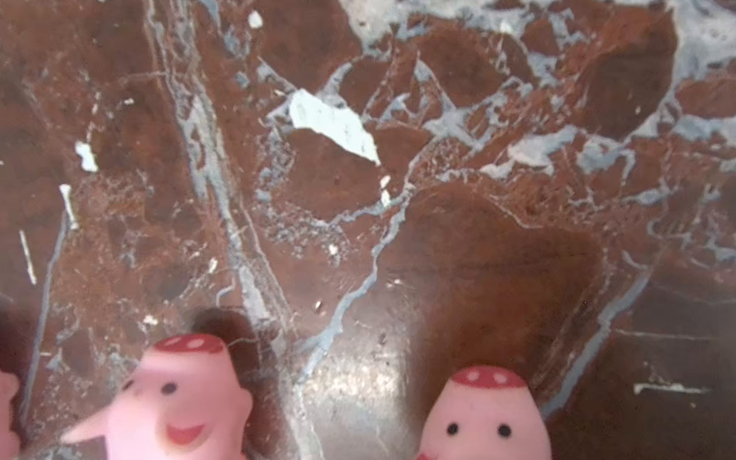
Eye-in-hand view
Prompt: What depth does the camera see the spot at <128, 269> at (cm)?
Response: Looks like 14.7 centimetres.

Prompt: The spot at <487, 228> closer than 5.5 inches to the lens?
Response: Yes.

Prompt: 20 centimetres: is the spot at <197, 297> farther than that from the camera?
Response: No.

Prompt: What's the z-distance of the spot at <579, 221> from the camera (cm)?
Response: Roughly 10.2 centimetres.

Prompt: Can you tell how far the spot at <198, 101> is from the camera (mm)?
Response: Approximately 134 millimetres.

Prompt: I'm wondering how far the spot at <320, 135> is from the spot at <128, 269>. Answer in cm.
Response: Best guess: 6.9 centimetres.

